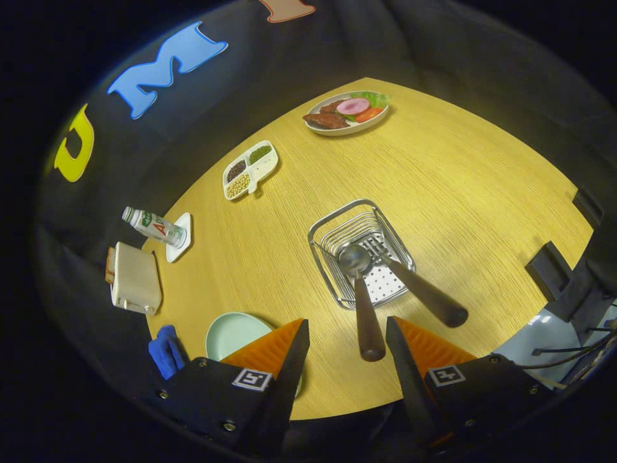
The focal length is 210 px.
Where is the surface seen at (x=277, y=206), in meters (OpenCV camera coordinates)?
(-0.060, -0.055, 0.396)

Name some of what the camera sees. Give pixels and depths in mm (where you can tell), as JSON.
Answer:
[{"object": "fork", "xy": [414, 287]}, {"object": "pale green plate", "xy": [232, 332], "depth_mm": 309}, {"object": "spoon", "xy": [362, 302]}, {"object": "blue cloth", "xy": [165, 351]}, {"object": "wire cutlery holder", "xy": [385, 285]}, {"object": "toaster", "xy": [135, 278]}]

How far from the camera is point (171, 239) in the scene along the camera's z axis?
50.0 cm

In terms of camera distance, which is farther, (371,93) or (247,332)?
(371,93)

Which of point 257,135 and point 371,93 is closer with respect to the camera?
point 371,93

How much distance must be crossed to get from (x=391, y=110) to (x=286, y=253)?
0.418m

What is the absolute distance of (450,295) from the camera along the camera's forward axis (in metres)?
0.193

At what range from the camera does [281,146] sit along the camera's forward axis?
19.46 inches

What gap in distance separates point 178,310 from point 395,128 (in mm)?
690

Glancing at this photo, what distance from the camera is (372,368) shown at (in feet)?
0.647

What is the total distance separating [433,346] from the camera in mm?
83

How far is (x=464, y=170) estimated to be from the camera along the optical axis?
0.246m

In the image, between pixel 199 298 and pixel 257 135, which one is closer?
pixel 199 298

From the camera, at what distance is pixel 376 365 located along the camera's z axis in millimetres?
197

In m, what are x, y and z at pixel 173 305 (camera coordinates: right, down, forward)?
(-0.377, 0.216, 0.450)

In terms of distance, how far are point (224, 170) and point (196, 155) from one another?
0.581ft

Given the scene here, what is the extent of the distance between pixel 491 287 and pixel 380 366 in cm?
17.4

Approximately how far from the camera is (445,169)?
0.865ft
